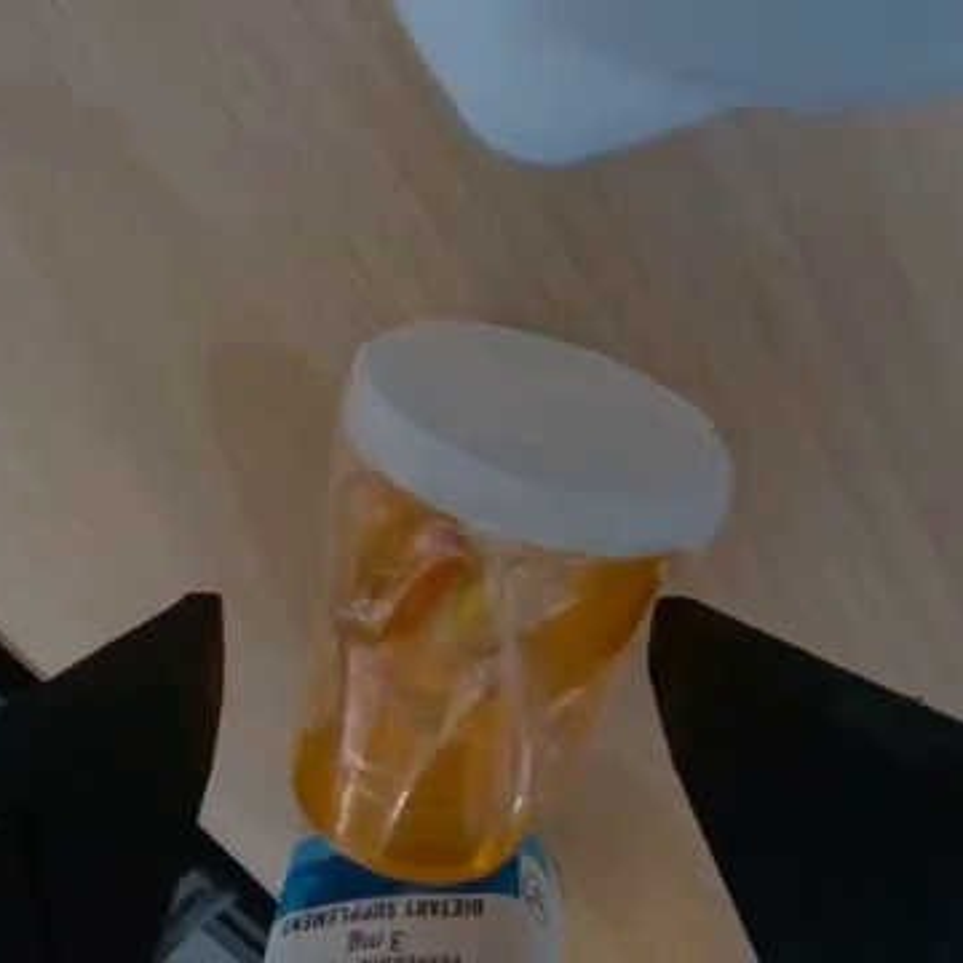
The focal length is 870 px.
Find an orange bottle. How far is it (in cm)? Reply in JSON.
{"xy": [528, 466], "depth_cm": 9.6}
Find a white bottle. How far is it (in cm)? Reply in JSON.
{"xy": [576, 76], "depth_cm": 5.3}
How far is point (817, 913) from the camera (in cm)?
7.5
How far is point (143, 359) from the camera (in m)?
0.13
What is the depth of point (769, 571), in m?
0.13
